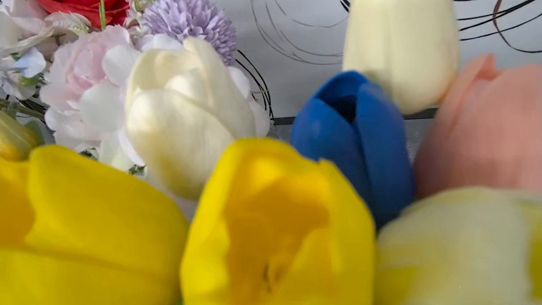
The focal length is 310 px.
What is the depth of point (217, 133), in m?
0.08
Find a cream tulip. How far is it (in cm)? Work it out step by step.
Pixel: (401, 38)
Endpoints: (348, 21), (459, 38)
Size in the image = √((459 - 348)² + (38 - 21)²) = 112 px
Physical size ≈ 2.9 cm
Depth = focal length · physical size / size in the image = 310 · 2.9 / 112 = 8.0 cm
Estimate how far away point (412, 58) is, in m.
0.08
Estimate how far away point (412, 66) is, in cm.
8.0
